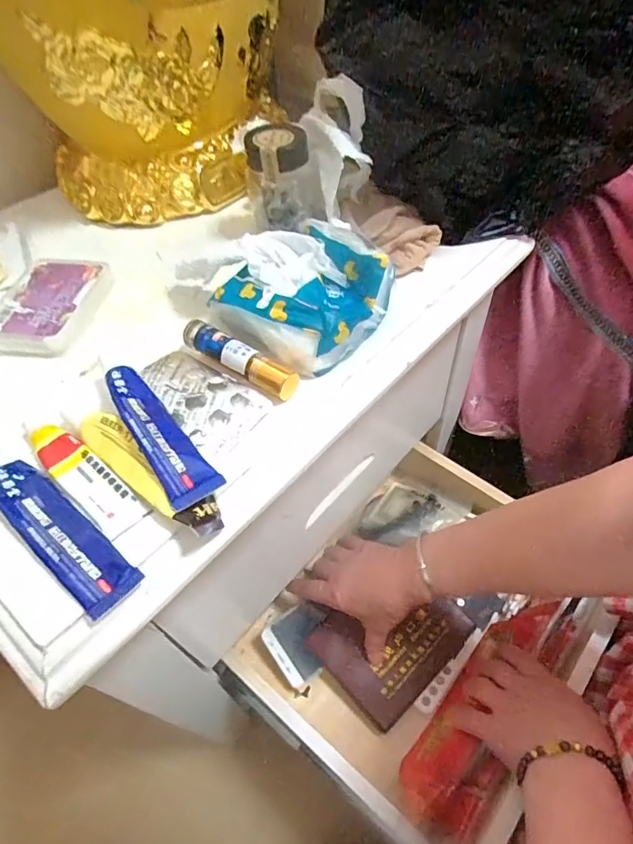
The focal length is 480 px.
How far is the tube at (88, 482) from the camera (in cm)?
26.0
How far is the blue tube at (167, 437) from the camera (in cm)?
26.4
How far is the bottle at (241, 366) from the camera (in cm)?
30.2
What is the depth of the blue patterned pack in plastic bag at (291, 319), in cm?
31.6
